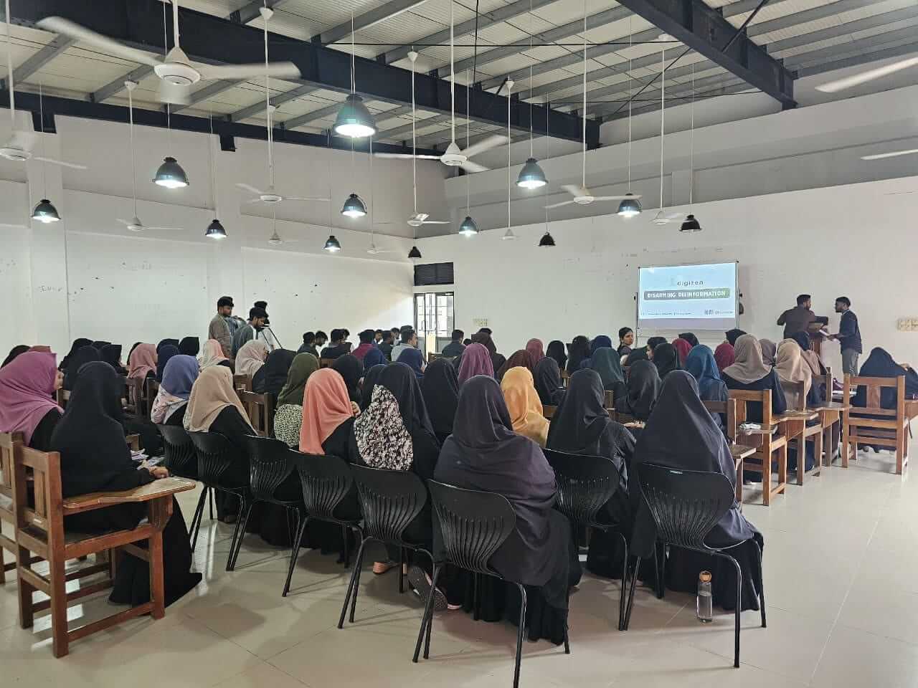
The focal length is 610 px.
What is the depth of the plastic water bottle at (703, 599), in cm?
283.4
